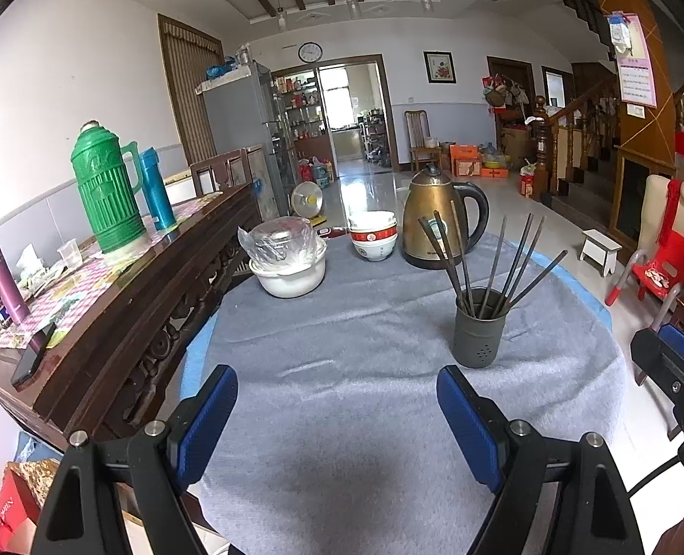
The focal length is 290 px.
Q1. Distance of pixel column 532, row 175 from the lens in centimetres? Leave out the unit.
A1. 268.0

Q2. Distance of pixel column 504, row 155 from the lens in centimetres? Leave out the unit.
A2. 374.5

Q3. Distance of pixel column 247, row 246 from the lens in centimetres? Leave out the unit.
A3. 60.5

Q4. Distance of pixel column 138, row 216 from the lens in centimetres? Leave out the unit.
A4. 53.8

